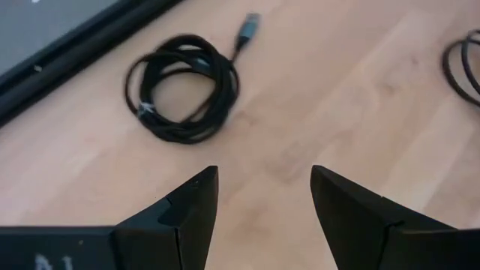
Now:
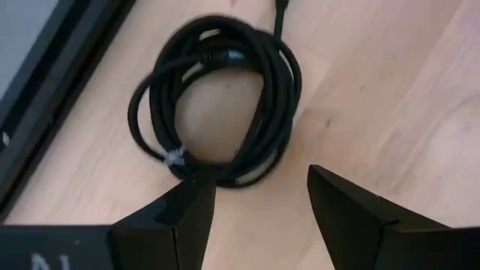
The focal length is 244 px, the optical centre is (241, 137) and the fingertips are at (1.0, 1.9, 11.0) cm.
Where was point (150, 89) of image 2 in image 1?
[146, 65]
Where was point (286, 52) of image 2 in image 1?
[233, 72]
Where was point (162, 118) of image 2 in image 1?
[145, 86]
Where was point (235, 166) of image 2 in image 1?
[183, 126]
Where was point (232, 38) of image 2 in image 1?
[202, 52]
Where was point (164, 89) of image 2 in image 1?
[154, 69]
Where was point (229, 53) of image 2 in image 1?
[198, 59]
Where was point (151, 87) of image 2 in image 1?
[147, 64]
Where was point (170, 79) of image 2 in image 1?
[158, 65]
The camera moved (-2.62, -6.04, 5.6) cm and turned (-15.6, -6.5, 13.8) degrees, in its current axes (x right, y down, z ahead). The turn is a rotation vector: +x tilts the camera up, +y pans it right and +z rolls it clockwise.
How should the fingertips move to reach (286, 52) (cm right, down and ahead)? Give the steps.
In image 1: (233, 72)
Lens distortion: small
Without the rotation = (233, 72) rotated by (15.6, 6.5, -13.8) degrees = (236, -5)
Parallax in y = -5 − 52 = -57 px
Pixels from centre = -5 − 137 = -142 px
Depth = (focal length × move down − pixels from centre × move ahead) / parallax = (244 × (-6.04) − (-142) × 5.6) / (-57) = (-1473.76 − (-795.2)) / (-57) = -678.56 / (-57) = 11.9 cm
Right of the camera = (x − centre x) × depth / focal length = (286 − 241) × 11.9 / 244 = 2.2 cm
Down from the camera = (y − centre y) × depth / focal length = (52 − 137) × 11.9 / 244 = -4.1 cm
From the fingertips = (right, down, depth) − fingertips = (2.2, -4.1, 11.9) − (1.0, 1.9, 11.0) = (1.2, -6.0, 0.9) cm
Between the fingers? no
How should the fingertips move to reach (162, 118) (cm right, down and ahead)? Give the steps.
In image 1: (145, 86)
Lens distortion: small
Without the rotation = (145, 86) rotated by (15.6, 6.5, -13.8) degrees = (151, 38)
Parallax in y = 38 − 118 = -80 px
Pixels from centre = 38 − 137 = -99 px
Depth = (focal length × move down − pixels from centre × move ahead) / parallax = (244 × (-6.04) − (-99) × 5.6) / (-80) = (-1473.76 − (-554.4)) / (-80) = -919.36 / (-80) = 11.5 cm
Right of the camera = (x − centre x) × depth / focal length = (162 − 241) × 11.5 / 244 = -3.7 cm
Down from the camera = (y − centre y) × depth / focal length = (118 − 137) × 11.5 / 244 = -0.9 cm
From the fingertips = (right, down, depth) − fingertips = (-3.7, -0.9, 11.5) − (1.0, 1.9, 11.0) = (-4.7, -2.8, 0.5) cm
Between the fingers? no
